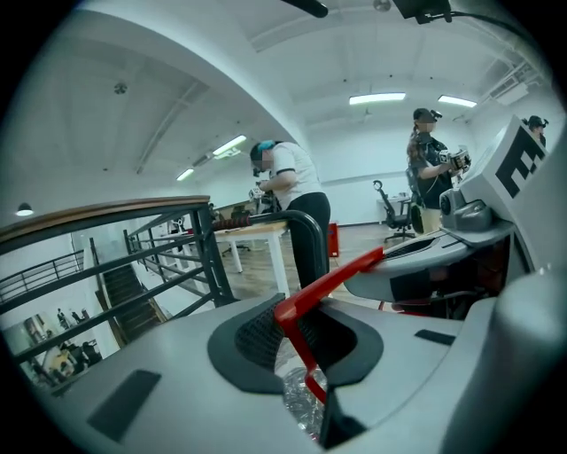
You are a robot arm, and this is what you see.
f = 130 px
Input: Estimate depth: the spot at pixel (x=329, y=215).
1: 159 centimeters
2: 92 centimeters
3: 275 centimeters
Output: 2
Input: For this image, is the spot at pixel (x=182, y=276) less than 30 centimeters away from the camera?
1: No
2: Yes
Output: 1
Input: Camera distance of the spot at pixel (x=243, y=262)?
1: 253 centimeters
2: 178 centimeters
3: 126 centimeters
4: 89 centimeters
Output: 1
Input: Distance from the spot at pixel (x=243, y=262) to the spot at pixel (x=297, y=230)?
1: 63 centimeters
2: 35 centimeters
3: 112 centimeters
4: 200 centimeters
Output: 4
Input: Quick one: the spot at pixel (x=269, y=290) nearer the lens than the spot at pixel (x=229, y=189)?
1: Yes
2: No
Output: 1
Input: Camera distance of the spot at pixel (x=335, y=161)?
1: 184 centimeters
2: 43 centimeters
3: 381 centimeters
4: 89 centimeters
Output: 3
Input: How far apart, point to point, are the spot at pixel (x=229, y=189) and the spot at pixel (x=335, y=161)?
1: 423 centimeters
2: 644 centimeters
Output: 1
